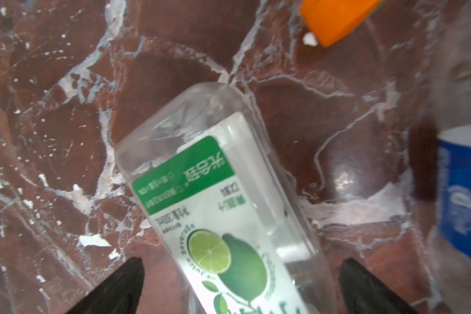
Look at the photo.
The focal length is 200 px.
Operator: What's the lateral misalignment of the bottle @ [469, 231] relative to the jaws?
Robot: Something like 0.088 meters right.
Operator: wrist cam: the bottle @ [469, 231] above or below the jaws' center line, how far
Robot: Around 0.029 meters up, I think.
